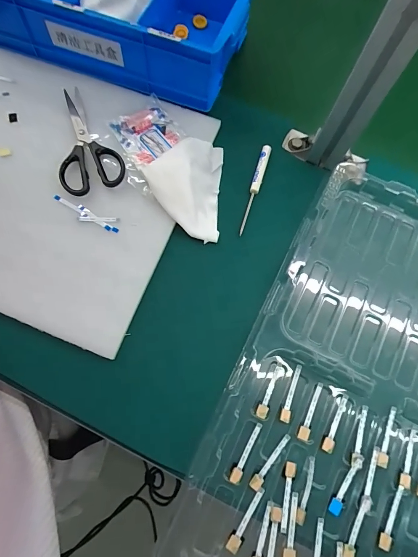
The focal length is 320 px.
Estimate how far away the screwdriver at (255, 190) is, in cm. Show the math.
Opposite edges: (267, 145), (240, 236)
Physical size across the view ≈ 12.1 cm
Apparent size = √((267 - 240)² + (236 - 145)²) = 95 px
Depth = focal length · physical size / apparent size = 320 · 12.1 / 95 = 40.8 cm
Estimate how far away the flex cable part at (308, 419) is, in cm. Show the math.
Opposite edges: (318, 383), (302, 441)
Physical size across the view ≈ 6.3 cm
Apparent size = √((318 - 302)² + (441 - 383)²) = 60 px
Depth = focal length · physical size / apparent size = 320 · 6.3 / 60 = 33.6 cm
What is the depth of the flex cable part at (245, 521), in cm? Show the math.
Opposite edges: (262, 487), (229, 552)
Physical size across the view ≈ 6.9 cm
Apparent size = √((262 - 229)² + (552 - 487)²) = 73 px
Depth = focal length · physical size / apparent size = 320 · 6.9 / 73 = 30.2 cm
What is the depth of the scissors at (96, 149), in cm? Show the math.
Opposite edges: (64, 94), (126, 168)
Physical size across the view ≈ 12.5 cm
Apparent size = √((126 - 64)² + (168 - 94)²) = 97 px
Depth = focal length · physical size / apparent size = 320 · 12.5 / 97 = 41.2 cm
